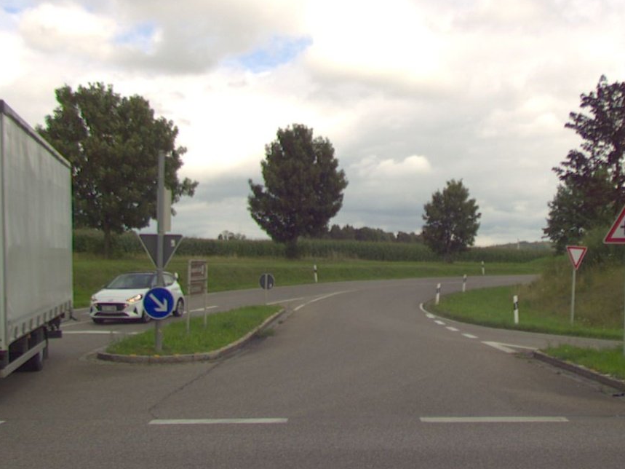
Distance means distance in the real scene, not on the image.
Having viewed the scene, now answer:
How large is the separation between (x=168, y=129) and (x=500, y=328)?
28.2 m

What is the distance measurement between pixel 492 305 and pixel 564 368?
78.4ft

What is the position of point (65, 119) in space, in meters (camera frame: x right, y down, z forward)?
(-14.32, -6.47, 43.70)

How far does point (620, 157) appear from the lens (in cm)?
3355

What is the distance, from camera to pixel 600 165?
1354 inches

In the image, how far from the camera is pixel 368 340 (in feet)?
58.5

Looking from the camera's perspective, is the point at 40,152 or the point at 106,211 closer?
the point at 40,152

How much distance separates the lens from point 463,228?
2847 inches

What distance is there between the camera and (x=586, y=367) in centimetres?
1188

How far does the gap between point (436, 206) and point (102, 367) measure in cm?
6025

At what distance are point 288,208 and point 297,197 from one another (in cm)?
119

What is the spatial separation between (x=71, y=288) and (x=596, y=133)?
97.6ft

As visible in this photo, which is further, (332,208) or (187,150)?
(332,208)

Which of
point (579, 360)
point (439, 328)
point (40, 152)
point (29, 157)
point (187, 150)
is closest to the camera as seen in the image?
point (29, 157)

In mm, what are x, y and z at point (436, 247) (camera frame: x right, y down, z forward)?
(12151, 1180, 69899)

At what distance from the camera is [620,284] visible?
27583 millimetres

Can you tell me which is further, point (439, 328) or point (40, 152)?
point (439, 328)

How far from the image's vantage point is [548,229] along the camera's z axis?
75928 mm

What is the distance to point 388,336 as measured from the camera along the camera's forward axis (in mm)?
19013

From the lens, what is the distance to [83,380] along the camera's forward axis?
36.7ft

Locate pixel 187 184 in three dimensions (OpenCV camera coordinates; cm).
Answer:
(-799, -308, 4755)

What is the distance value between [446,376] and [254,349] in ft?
18.1

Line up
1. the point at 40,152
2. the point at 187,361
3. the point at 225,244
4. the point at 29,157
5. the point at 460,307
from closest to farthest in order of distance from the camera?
the point at 29,157
the point at 40,152
the point at 187,361
the point at 460,307
the point at 225,244
